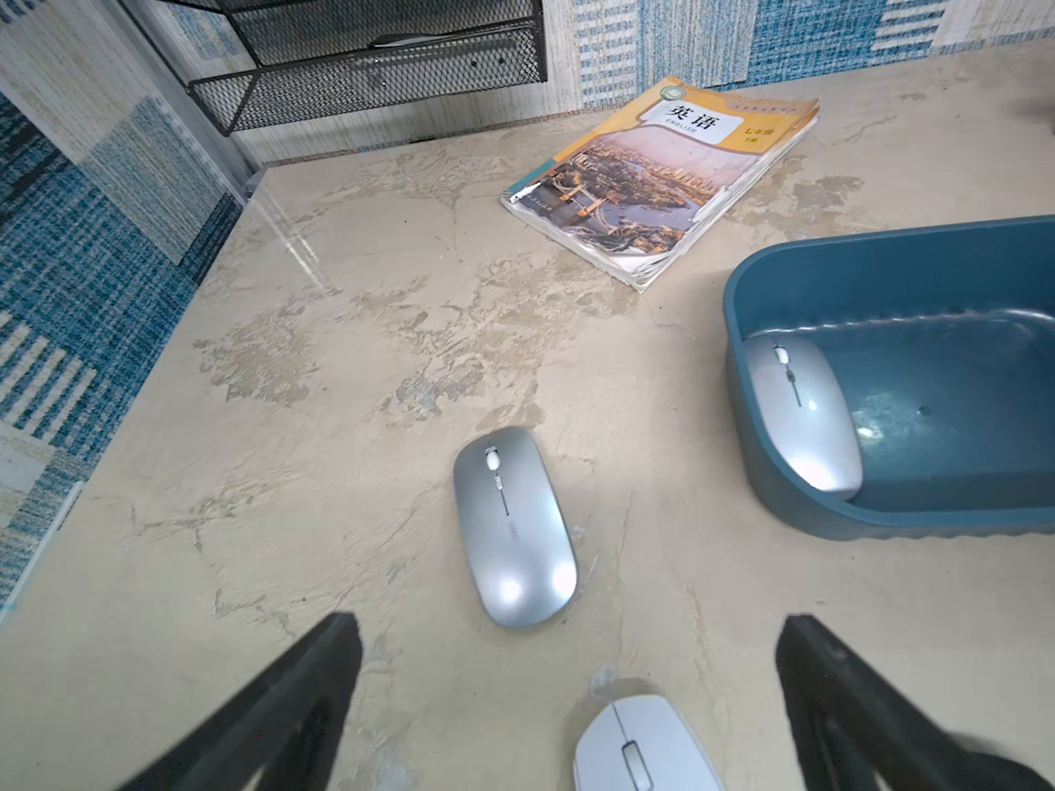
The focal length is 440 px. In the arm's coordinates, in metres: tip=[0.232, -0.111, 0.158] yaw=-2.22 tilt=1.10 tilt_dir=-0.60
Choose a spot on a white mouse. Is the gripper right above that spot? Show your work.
White mouse: at (640, 751)
Where the gripper would land: (606, 687)
Gap right in the image ≈ 0.014 m
Gap up in the image ≈ -0.022 m
Image right, in the arm's axes = (cos(yaw), sin(yaw)) = (cos(-2.22), sin(-2.22)) = (-0.605, -0.797)
Image up, in the arm's axes = (-sin(yaw), cos(yaw)) = (0.797, -0.605)
Move = gap right × image right + gap up × image up = 0.014 × (-0.605, -0.797) + (-0.022) × (0.797, -0.605) = (-0.026, 0.002) m
Goal = tip + move = (0.232, -0.111) + (-0.026, 0.002) = (0.206, -0.109) m
Length of the move = √((-0.026)² + 0.002²) = 0.026 m
Lined up (within 0.02 m)? 0.026 ≥ 0.02, so no
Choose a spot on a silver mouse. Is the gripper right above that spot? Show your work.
Silver mouse: at (802, 405)
Where the gripper would land: (606, 687)
Gap right in the image ≈ 0.117 m
Gap up in the image ≈ 0.122 m
Image right, in the arm's axes = (cos(yaw), sin(yaw)) = (cos(-2.22), sin(-2.22)) = (-0.605, -0.797)
Image up, in the arm's axes = (-sin(yaw), cos(yaw)) = (0.797, -0.605)
Move = gap right × image right + gap up × image up = 0.117 × (-0.605, -0.797) + 0.122 × (0.797, -0.605) = (0.026, -0.167) m
Goal = tip + move = (0.232, -0.111) + (0.026, -0.167) = (0.258, -0.278) m
Length of the move = √(0.026² + (-0.167)²) = 0.169 m
Lined up (within 0.02 m)? 0.169 ≥ 0.02, so no
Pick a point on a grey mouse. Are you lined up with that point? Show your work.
Grey mouse: at (517, 542)
Where the gripper would land: (606, 687)
Gap right in the image ≈ -0.043 m
Gap up in the image ≈ 0.060 m
Image right, in the arm's axes = (cos(yaw), sin(yaw)) = (cos(-2.22), sin(-2.22)) = (-0.605, -0.797)
Image up, in the arm's axes = (-sin(yaw), cos(yaw)) = (0.797, -0.605)
Move = gap right × image right + gap up × image up = -0.043 × (-0.605, -0.797) + 0.060 × (0.797, -0.605) = (0.074, -0.002) m
Goal = tip + move = (0.232, -0.111) + (0.074, -0.002) = (0.306, -0.113) m
Length of the move = √(0.074² + (-0.002)²) = 0.074 m
Lined up (within 0.02 m)? 0.074 ≥ 0.02, so no
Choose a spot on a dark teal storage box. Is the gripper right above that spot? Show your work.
Dark teal storage box: at (1023, 347)
Where the gripper would land: (606, 687)
Gap right in the image ≈ 0.268 m
Gap up in the image ≈ 0.163 m
Image right, in the arm's axes = (cos(yaw), sin(yaw)) = (cos(-2.22), sin(-2.22)) = (-0.605, -0.797)
Image up, in the arm's axes = (-sin(yaw), cos(yaw)) = (0.797, -0.605)
Move = gap right × image right + gap up × image up = 0.268 × (-0.605, -0.797) + 0.163 × (0.797, -0.605) = (-0.032, -0.312) m
Goal = tip + move = (0.232, -0.111) + (-0.032, -0.312) = (0.200, -0.423) m
Length of the move = √((-0.032)² + (-0.312)²) = 0.314 m
Lined up (within 0.02 m)? 0.314 ≥ 0.02, so no
